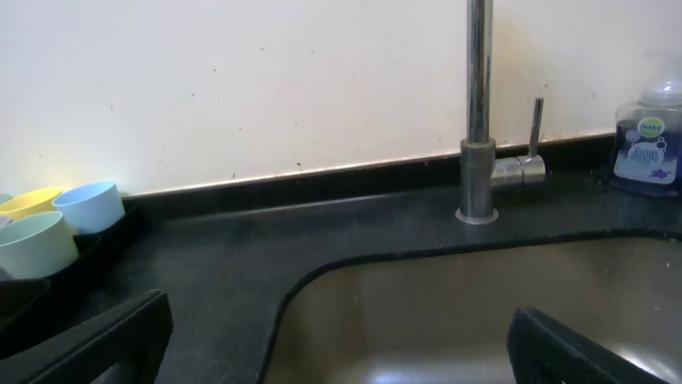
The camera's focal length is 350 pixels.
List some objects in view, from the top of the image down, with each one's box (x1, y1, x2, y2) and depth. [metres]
silver faucet: [456, 0, 546, 224]; 0.371 m
soap bottle: [610, 80, 682, 196]; 0.382 m
light blue cup: [52, 180, 125, 235]; 0.454 m
yellow cup: [0, 188, 62, 222]; 0.495 m
black tray: [0, 207, 145, 359]; 0.334 m
light green cup: [0, 211, 79, 279]; 0.380 m
metal sink: [264, 238, 682, 384]; 0.406 m

